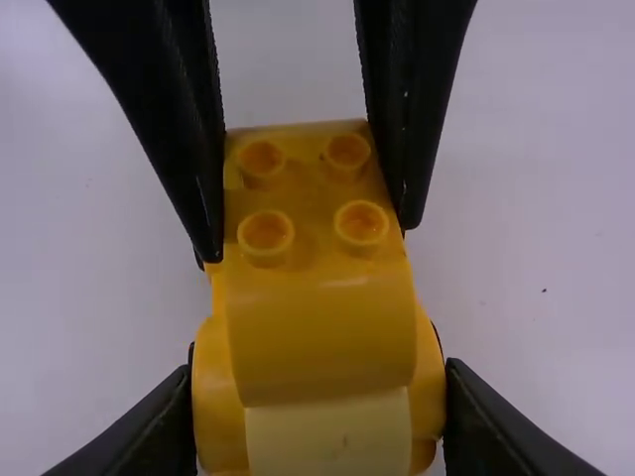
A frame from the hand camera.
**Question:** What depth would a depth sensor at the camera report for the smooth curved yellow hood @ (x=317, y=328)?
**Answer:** approximately 6.8 centimeters

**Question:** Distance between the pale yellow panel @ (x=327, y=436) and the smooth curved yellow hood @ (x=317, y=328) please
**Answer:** approximately 2.2 centimeters

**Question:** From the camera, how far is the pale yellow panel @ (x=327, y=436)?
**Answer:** approximately 7.3 centimeters

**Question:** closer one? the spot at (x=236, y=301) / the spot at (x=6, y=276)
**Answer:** the spot at (x=236, y=301)

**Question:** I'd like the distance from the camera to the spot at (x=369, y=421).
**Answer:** approximately 7.4 centimeters

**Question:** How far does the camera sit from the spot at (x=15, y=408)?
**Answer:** approximately 10.2 centimeters

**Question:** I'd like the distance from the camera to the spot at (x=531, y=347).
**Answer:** approximately 11.6 centimeters

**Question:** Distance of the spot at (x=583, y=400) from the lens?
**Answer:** approximately 10.9 centimeters

